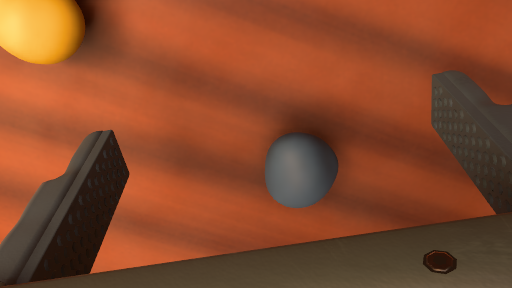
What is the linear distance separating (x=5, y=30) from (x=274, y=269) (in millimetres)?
128

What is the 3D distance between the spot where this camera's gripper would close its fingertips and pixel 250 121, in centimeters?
3.6

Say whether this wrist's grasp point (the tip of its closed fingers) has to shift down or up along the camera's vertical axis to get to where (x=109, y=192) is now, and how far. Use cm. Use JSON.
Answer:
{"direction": "down", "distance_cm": 2.2}

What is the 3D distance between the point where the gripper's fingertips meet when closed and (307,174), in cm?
2.8

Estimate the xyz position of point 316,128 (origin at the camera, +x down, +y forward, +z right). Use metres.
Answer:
(-0.007, 0.201, 0.026)

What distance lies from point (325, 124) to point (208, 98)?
2.04 inches

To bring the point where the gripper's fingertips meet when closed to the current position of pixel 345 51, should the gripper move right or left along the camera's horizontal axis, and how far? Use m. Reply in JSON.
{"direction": "right", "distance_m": 0.030}

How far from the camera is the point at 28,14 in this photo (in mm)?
149

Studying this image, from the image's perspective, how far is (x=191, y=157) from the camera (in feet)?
0.679

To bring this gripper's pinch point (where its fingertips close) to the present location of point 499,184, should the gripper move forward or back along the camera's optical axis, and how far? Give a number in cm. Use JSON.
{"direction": "back", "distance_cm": 4.9}

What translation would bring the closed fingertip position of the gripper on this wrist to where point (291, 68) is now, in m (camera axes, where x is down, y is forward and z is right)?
(-0.025, 0.024, 0.009)

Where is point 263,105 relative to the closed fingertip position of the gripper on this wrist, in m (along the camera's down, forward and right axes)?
(-0.010, 0.032, -0.003)

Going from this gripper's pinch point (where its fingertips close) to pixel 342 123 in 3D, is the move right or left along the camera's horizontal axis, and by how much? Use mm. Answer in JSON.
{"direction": "right", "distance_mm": 32}

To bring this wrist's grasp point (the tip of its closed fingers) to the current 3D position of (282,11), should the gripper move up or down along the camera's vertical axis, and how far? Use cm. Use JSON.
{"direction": "up", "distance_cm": 4.5}

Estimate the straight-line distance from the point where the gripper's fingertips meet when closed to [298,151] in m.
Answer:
0.021

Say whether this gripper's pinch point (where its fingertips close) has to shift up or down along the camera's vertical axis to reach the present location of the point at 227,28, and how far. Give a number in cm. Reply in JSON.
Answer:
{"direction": "up", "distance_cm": 3.9}

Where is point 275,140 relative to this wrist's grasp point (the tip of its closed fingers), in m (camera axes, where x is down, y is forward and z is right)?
(0.005, 0.027, 0.002)

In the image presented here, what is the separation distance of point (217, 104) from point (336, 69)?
0.169 ft

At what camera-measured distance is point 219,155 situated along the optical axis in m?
0.207

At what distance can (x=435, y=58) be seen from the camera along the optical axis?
18.7 centimetres
